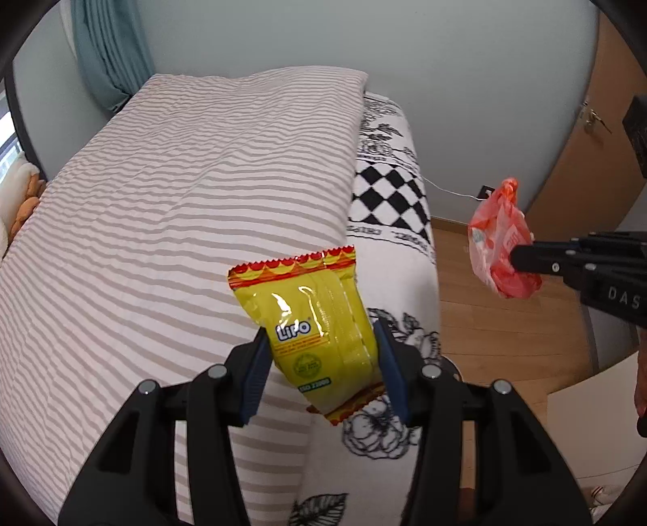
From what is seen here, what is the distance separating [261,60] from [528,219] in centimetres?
145.2

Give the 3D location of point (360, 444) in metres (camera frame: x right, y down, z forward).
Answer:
(0.036, 0.188, 0.206)

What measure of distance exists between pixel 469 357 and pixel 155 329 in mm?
1078

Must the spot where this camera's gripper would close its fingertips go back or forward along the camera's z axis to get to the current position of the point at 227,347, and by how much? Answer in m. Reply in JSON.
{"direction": "forward", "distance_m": 0.080}

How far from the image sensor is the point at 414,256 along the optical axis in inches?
13.62

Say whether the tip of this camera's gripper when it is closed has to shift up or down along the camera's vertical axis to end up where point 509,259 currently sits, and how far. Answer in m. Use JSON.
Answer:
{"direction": "up", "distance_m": 0.037}

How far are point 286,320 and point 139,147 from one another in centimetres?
76.2

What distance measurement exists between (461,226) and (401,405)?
1.41 m

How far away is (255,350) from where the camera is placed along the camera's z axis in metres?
0.09

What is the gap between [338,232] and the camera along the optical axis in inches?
13.12

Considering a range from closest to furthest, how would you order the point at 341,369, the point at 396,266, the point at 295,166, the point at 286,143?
1. the point at 341,369
2. the point at 396,266
3. the point at 295,166
4. the point at 286,143

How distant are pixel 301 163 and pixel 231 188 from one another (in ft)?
0.41

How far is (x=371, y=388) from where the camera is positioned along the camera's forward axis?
110 mm

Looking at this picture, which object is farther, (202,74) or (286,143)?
(202,74)

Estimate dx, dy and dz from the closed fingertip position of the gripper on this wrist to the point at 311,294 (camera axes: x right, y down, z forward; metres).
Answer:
(-0.006, -0.021, -0.022)

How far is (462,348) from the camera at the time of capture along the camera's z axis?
2.929 feet

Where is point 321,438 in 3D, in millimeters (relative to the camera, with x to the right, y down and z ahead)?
(-4, 181, 211)

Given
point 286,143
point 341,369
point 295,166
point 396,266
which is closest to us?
point 341,369

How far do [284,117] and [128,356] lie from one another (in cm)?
56.8

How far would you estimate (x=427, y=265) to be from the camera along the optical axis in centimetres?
35.1

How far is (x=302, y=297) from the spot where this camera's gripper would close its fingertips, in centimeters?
3.2

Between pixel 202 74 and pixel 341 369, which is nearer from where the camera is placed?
pixel 341 369

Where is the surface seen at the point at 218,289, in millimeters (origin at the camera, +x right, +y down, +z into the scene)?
(-115, 28, 252)

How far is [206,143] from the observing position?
498 mm

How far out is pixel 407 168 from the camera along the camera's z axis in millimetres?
496

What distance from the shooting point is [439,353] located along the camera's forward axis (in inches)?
11.24

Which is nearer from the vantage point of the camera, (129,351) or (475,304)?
(129,351)
